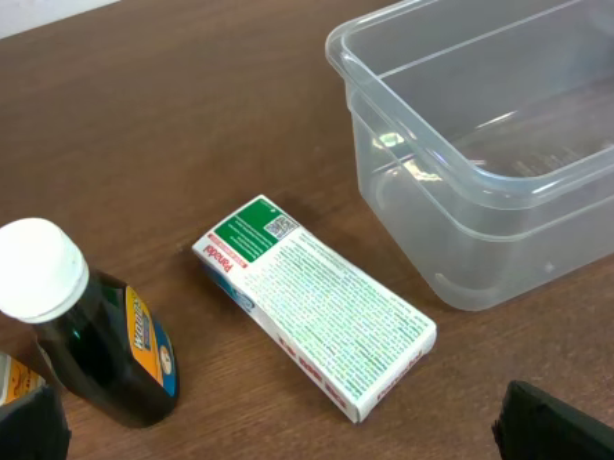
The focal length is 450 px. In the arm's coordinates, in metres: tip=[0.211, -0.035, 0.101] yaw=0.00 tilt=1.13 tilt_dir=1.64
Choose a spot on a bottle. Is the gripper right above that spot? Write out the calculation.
Bottle: at (105, 344)
Spot straight below the gripper: below the picture
Offset right in the picture: about -0.073 m
Offset up in the picture: about 0.041 m
Picture right, in the arm's axes = (cos(yaw), sin(yaw)) = (cos(0.00), sin(0.00)) = (1.000, 0.000)
Picture up, in the arm's axes = (-sin(yaw), cos(yaw)) = (0.000, 1.000)
Move = offset right * picture right + offset up * picture up = -0.073 * (1.000, 0.000) + 0.041 * (0.000, 1.000) = (-0.073, 0.041) m
Goal = tip + move = (0.211, -0.035) + (-0.073, 0.041) = (0.138, 0.006) m
Distance to move = sqrt((-0.073)^2 + 0.041^2) = 0.084 m
Lined up (within 0.02 m)? 0.084 >= 0.02, so no
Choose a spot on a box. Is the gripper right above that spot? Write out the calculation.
Box: at (350, 332)
Spot straight below the gripper: below the picture
Offset right in the picture: about 0.016 m
Offset up in the picture: about 0.061 m
Picture right, in the arm's axes = (cos(yaw), sin(yaw)) = (cos(0.00), sin(0.00)) = (1.000, 0.000)
Picture up, in the arm's axes = (-sin(yaw), cos(yaw)) = (0.000, 1.000)
Move = offset right * picture right + offset up * picture up = 0.016 * (1.000, 0.000) + 0.061 * (0.000, 1.000) = (0.016, 0.061) m
Goal = tip + move = (0.211, -0.035) + (0.016, 0.061) = (0.227, 0.026) m
Distance to move = sqrt(0.016^2 + 0.061^2) = 0.063 m
Lined up (within 0.02 m)? 0.063 >= 0.02, so no
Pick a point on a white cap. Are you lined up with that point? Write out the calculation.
White cap: at (28, 261)
Spot straight below the gripper: below the picture
Offset right in the picture: about -0.081 m
Offset up in the picture: about 0.049 m
Picture right, in the arm's axes = (cos(yaw), sin(yaw)) = (cos(0.00), sin(0.00)) = (1.000, 0.000)
Picture up, in the arm's axes = (-sin(yaw), cos(yaw)) = (0.000, 1.000)
Move = offset right * picture right + offset up * picture up = -0.081 * (1.000, 0.000) + 0.049 * (0.000, 1.000) = (-0.081, 0.049) m
Goal = tip + move = (0.211, -0.035) + (-0.081, 0.049) = (0.130, 0.014) m
Distance to move = sqrt((-0.081)^2 + 0.049^2) = 0.095 m
Lined up (within 0.02 m)? 0.095 >= 0.02, so no
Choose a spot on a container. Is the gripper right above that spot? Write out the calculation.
Container: at (541, 133)
Spot straight below the gripper: below the picture
Offset right in the picture: about 0.151 m
Offset up in the picture: about 0.207 m
Picture right, in the arm's axes = (cos(yaw), sin(yaw)) = (cos(0.00), sin(0.00)) = (1.000, 0.000)
Picture up, in the arm's axes = (-sin(yaw), cos(yaw)) = (0.000, 1.000)
Move = offset right * picture right + offset up * picture up = 0.151 * (1.000, 0.000) + 0.207 * (0.000, 1.000) = (0.151, 0.207) m
Goal = tip + move = (0.211, -0.035) + (0.151, 0.207) = (0.362, 0.172) m
Distance to move = sqrt(0.151^2 + 0.207^2) = 0.256 m
Lined up (within 0.02 m)? 0.256 >= 0.02, so no
